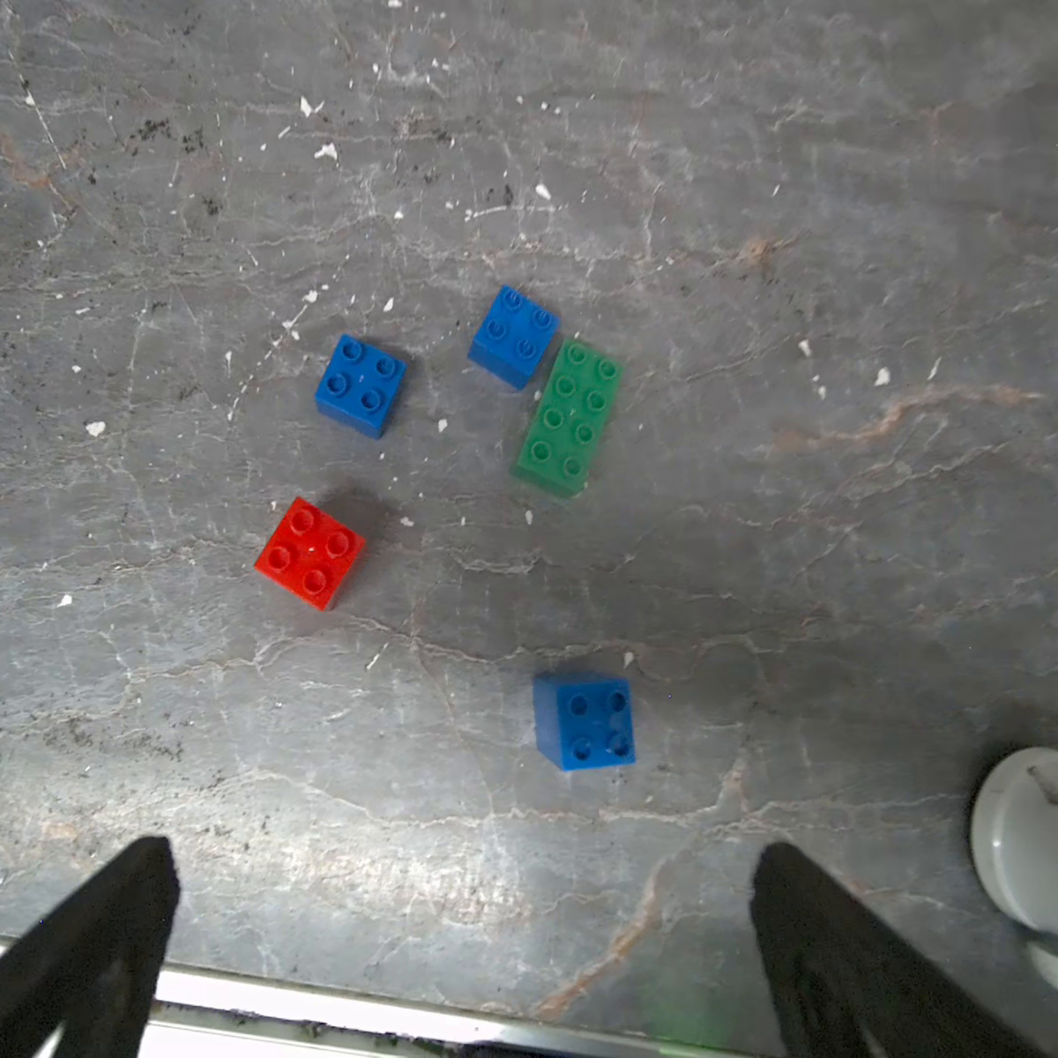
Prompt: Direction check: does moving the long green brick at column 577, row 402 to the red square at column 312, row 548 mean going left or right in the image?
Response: left

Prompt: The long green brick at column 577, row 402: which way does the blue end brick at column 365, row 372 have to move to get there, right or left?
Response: right

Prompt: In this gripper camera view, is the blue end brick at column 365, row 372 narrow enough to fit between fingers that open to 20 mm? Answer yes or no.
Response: no

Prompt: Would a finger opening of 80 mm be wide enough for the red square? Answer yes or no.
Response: yes

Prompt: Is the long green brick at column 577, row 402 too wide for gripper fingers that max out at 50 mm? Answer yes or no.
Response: no

